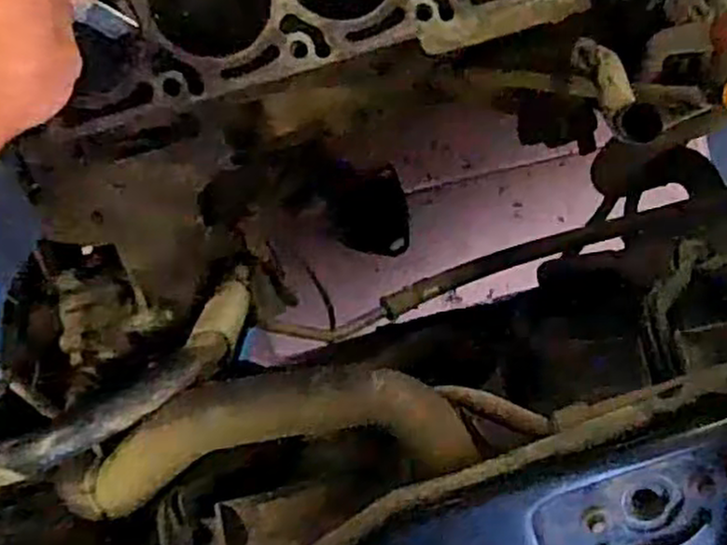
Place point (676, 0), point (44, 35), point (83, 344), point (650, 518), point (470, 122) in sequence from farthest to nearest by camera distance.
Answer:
point (470, 122) → point (83, 344) → point (676, 0) → point (44, 35) → point (650, 518)

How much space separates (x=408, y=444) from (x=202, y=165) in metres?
0.32

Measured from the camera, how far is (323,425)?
433 millimetres

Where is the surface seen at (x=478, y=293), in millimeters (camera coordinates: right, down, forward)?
(190, 34, 1187)

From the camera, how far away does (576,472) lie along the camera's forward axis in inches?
15.16

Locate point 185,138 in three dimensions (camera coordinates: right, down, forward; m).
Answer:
(-0.139, -0.107, 0.611)

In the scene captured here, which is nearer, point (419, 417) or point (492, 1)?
point (419, 417)

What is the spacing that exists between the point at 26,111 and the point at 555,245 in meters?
0.53

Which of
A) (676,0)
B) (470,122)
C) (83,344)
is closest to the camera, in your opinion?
(676,0)

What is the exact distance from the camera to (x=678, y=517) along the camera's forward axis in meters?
0.40

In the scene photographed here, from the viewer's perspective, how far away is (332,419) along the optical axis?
42.9cm

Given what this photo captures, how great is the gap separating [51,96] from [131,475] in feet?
0.78

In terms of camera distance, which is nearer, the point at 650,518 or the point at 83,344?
the point at 650,518

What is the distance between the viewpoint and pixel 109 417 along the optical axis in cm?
47.5

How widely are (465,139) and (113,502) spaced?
78.7 cm

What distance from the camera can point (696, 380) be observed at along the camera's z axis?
392 millimetres

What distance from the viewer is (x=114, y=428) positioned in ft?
1.55

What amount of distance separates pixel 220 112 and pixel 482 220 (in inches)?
24.17

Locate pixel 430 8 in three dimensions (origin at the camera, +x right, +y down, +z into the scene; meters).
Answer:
(0.050, -0.190, 0.526)

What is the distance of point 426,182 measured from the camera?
3.727ft

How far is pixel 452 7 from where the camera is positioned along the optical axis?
1.722 ft

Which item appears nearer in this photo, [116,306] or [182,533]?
[182,533]

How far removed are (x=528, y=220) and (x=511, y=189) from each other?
57 millimetres
